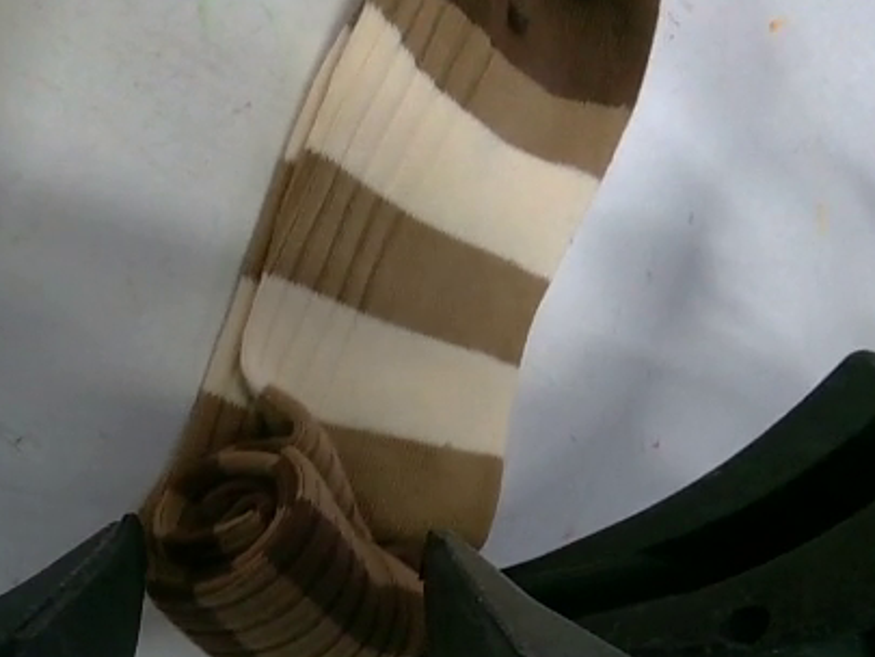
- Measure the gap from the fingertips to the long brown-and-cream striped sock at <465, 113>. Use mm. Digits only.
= 100
